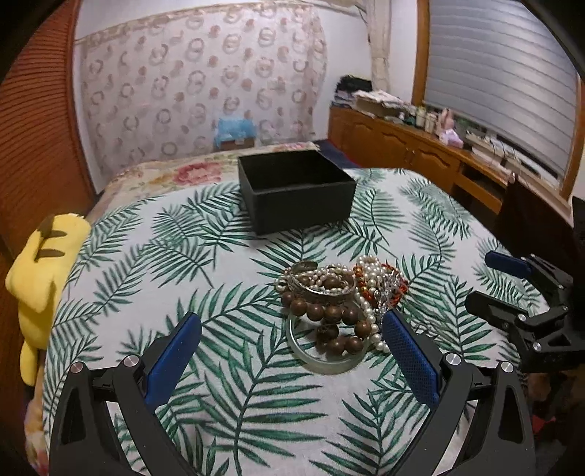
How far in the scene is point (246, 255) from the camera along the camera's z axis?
24.0 cm

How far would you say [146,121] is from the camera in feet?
4.676

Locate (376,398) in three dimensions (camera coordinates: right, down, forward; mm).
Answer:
(63, 111, 133)

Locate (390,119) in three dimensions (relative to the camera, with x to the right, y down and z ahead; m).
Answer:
(0.760, -1.011, 1.416)

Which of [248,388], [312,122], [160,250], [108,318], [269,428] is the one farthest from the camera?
[312,122]

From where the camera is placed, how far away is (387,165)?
153.3 centimetres

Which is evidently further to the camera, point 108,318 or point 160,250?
point 160,250

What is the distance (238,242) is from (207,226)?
56 millimetres

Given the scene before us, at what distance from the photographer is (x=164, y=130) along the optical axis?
5.120 feet

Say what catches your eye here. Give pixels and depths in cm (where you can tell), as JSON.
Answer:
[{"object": "open black box", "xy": [296, 189], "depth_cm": 23.5}, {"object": "floral bedspread", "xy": [176, 176], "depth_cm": 104.8}, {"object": "pale green bangle", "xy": [322, 363]}, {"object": "wooden cabinet", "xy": [421, 154], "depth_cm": 121.1}, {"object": "yellow plush toy", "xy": [44, 271]}, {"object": "leaf-print cloth", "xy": [165, 256], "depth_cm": 23.2}]

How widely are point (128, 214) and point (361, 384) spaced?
1.269 ft

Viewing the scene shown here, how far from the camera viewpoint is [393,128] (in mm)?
1366

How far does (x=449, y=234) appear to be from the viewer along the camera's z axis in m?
0.287

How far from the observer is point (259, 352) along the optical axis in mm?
161

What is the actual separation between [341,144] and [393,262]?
208.7 centimetres

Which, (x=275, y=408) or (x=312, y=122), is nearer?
(x=275, y=408)

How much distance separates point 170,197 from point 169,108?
1.822 meters

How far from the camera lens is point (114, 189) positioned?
880 mm
